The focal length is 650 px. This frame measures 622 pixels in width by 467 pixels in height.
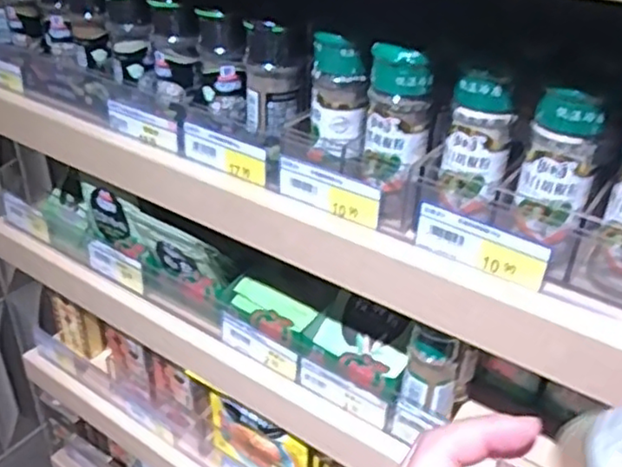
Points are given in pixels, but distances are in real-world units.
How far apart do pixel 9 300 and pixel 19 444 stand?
0.833ft

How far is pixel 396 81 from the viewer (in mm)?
376

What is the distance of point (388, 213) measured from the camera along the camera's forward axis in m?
0.418

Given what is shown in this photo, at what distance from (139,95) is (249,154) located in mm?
118

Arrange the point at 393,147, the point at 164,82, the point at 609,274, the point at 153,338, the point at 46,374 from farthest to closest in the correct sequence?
1. the point at 46,374
2. the point at 153,338
3. the point at 164,82
4. the point at 393,147
5. the point at 609,274

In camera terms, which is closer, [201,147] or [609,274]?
[609,274]

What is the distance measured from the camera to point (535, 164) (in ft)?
1.186

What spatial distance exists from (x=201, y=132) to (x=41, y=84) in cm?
21.4

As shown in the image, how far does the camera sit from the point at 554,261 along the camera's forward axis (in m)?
0.379

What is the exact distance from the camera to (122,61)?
1.698 ft

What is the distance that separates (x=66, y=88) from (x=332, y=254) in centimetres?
29.3

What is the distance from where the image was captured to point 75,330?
32.21 inches

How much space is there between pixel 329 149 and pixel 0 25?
15.08 inches

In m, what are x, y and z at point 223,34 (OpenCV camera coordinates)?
(-0.062, -0.141, 0.461)

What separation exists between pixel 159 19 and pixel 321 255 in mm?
213

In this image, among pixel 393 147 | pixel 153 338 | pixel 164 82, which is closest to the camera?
pixel 393 147

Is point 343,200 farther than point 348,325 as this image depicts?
No

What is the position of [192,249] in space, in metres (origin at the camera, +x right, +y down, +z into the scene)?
(-0.097, 0.013, 0.531)

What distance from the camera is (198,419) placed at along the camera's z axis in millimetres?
697

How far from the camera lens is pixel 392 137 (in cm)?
39.5

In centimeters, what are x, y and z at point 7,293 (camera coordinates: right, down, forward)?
(-42.4, 8.4, 90.2)

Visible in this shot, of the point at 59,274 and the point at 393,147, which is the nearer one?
the point at 393,147

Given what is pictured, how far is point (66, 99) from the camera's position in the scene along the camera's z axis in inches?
22.24
